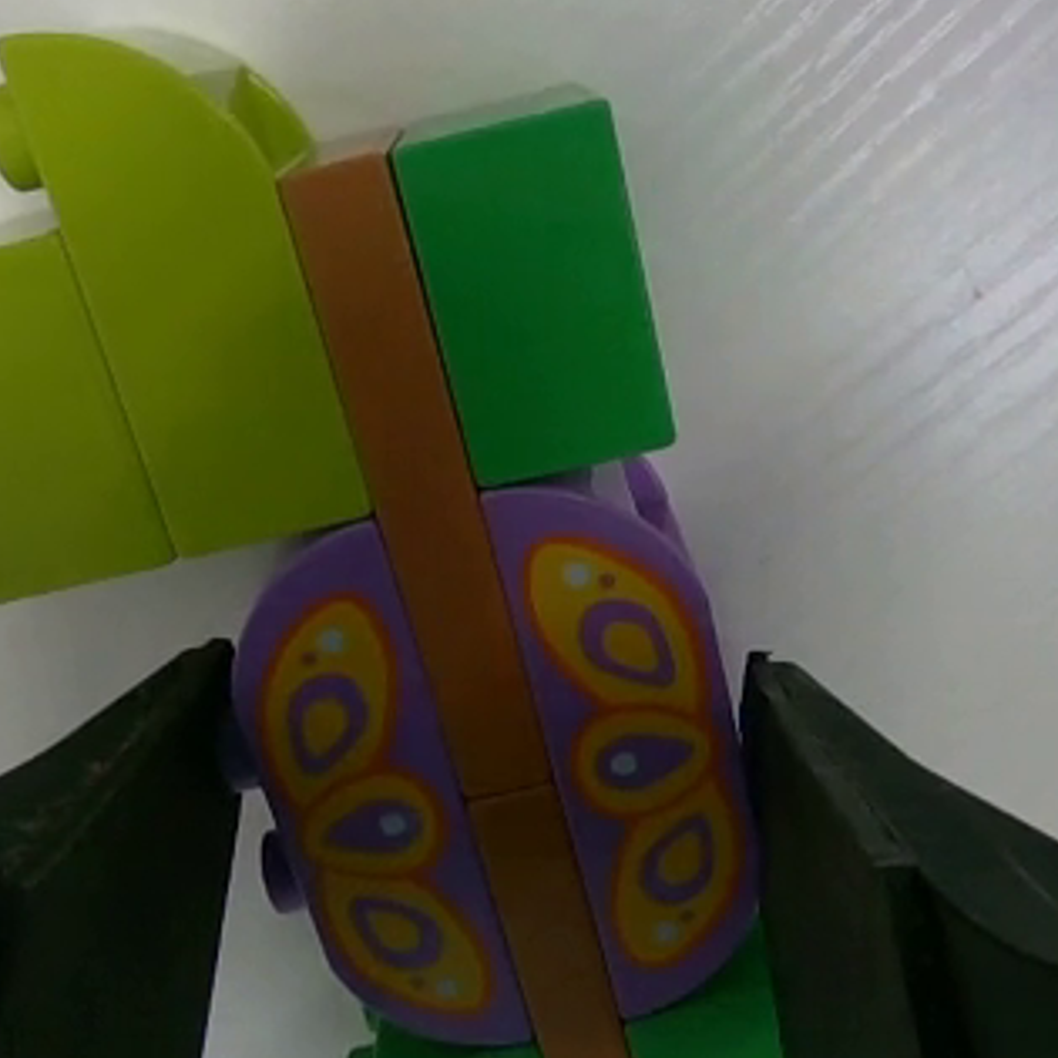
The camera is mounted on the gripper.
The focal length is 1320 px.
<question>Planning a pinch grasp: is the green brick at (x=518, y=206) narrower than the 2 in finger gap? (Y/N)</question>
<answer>Y</answer>
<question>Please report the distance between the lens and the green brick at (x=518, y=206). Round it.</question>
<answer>Somewhere near 5 in.</answer>
